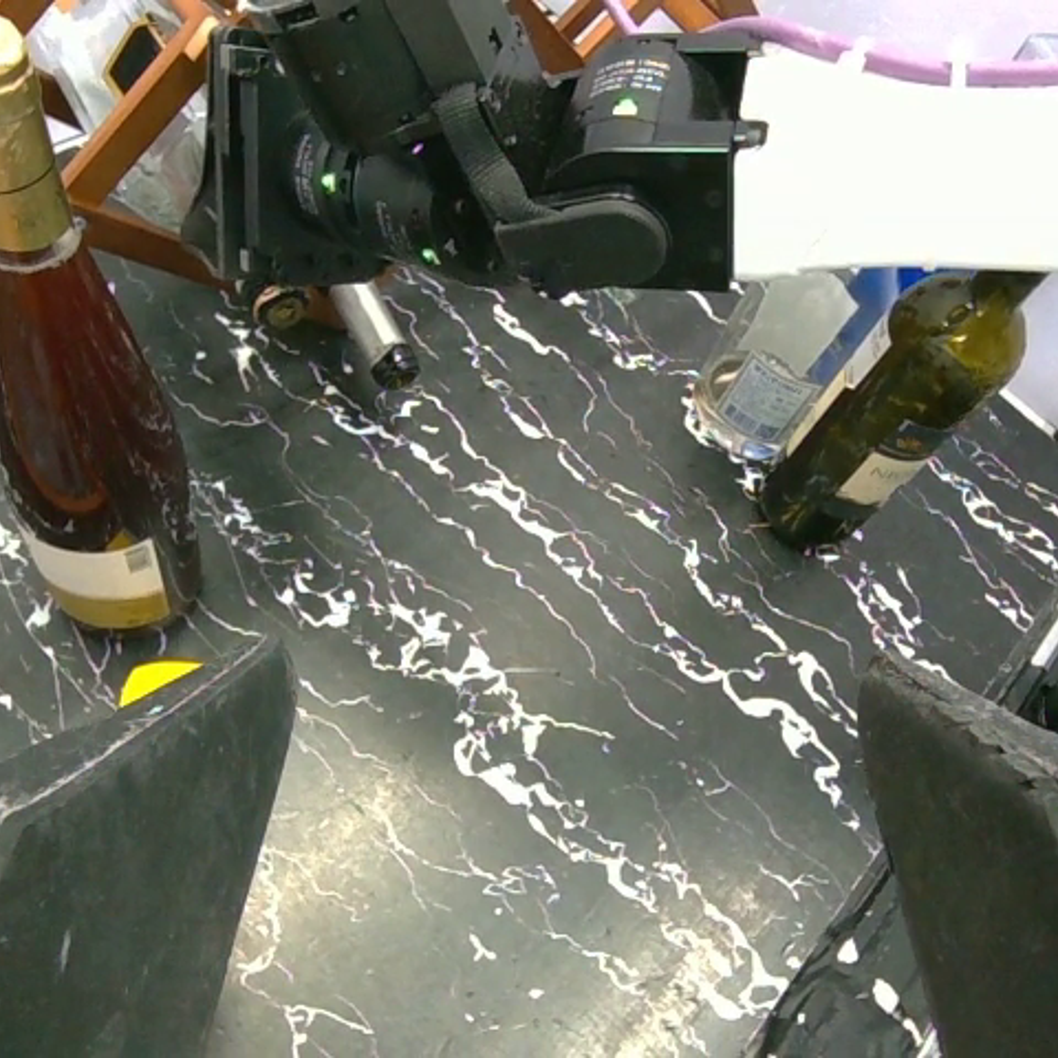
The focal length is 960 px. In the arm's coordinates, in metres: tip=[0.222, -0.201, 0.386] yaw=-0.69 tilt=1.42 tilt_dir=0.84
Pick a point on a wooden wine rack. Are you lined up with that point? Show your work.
Wooden wine rack: pixel (162, 87)
Where the gripper would land if lowered straight down: (359, 956)
Gap right in the picture: about -0.144 m
Gap up in the picture: about 0.330 m
Picture right, in the arm's axes = (cos(yaw), sin(yaw)) = (cos(-0.69), sin(-0.69)) = (0.771, -0.637)
Picture up, in the arm's axes = (-sin(yaw), cos(yaw)) = (0.637, 0.771)
Move = gap right * picture right + gap up * picture up = -0.144 * (0.771, -0.637) + 0.330 * (0.637, 0.771) = (0.099, 0.346) m
Target = tip + move = (0.222, -0.201) + (0.099, 0.346) = (0.321, 0.145) m
Length of the move = sqrt(0.099^2 + 0.346^2) = 0.360 m
Lined up (within 0.02 m)? 0.360 >= 0.02, so no
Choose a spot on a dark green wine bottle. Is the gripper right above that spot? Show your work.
Dark green wine bottle: pixel (862, 450)
Where the gripper would land if lowered straight down: (359, 956)
Gap right in the picture: about 0.247 m
Gap up in the picture: about 0.268 m
Picture right, in the arm's axes = (cos(yaw), sin(yaw)) = (cos(-0.69), sin(-0.69)) = (0.771, -0.637)
Picture up, in the arm's axes = (-sin(yaw), cos(yaw)) = (0.637, 0.771)
Move = gap right * picture right + gap up * picture up = 0.247 * (0.771, -0.637) + 0.268 * (0.637, 0.771) = (0.361, 0.049) m
Target = tip + move = (0.222, -0.201) + (0.361, 0.049) = (0.583, -0.152) m
Length of the move = sqrt(0.361^2 + 0.049^2) = 0.364 m
Lined up (within 0.02 m)? 0.364 >= 0.02, so no
